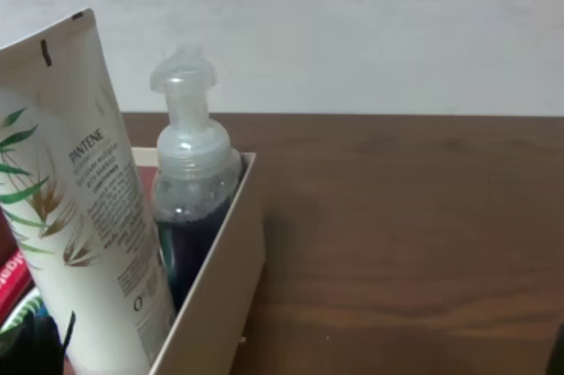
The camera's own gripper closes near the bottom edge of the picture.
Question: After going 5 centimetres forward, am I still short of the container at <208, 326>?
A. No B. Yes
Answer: B. Yes

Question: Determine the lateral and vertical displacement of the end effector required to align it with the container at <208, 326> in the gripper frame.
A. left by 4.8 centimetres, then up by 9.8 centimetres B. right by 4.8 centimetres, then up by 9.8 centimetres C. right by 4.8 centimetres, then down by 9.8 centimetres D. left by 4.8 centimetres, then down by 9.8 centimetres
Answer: D. left by 4.8 centimetres, then down by 9.8 centimetres

